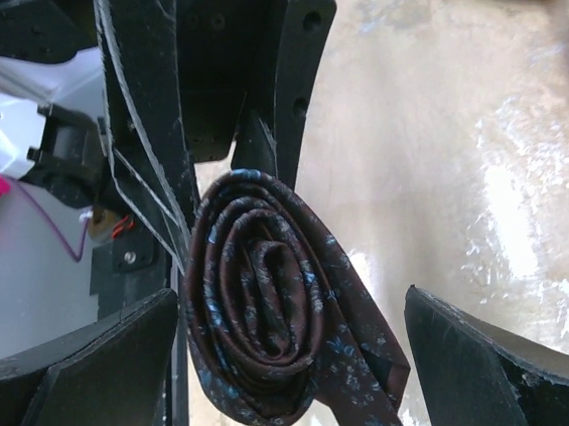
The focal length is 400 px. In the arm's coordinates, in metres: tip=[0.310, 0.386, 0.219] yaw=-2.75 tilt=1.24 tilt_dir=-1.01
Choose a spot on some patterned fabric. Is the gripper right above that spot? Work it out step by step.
Patterned fabric: at (288, 329)
Going straight down, the gripper lands at: (289, 295)
Gap right in the picture ≈ -0.001 m
Gap up in the picture ≈ -0.013 m
Picture right, in the arm's axes = (cos(yaw), sin(yaw)) = (cos(-2.75), sin(-2.75)) = (-0.924, -0.382)
Picture up, in the arm's axes = (-sin(yaw), cos(yaw)) = (0.382, -0.924)
Move = gap right × picture right + gap up × picture up = -0.001 × (-0.924, -0.382) + (-0.013) × (0.382, -0.924) = (-0.004, 0.012) m
Target = tip + move = (0.310, 0.386) + (-0.004, 0.012) = (0.306, 0.398) m
Length of the move = √((-0.004)² + 0.012²) = 0.013 m
Lined up (within 0.02 m)? 0.013 < 0.02, so yes
